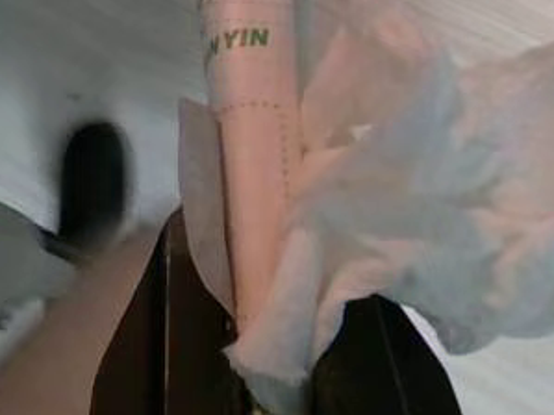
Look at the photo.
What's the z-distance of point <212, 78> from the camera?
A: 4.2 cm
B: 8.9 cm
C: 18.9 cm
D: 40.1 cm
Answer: B
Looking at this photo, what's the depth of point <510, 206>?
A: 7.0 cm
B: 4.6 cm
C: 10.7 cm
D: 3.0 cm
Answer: C
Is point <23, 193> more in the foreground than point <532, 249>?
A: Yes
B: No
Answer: B
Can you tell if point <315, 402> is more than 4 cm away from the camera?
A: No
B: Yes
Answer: B
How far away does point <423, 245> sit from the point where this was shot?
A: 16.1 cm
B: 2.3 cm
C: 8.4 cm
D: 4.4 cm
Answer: C
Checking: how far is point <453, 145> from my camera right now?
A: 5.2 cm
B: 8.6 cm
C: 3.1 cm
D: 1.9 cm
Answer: B
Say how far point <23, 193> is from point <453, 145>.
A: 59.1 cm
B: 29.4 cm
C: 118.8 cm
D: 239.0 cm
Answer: A
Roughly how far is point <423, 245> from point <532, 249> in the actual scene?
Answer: 1.4 cm
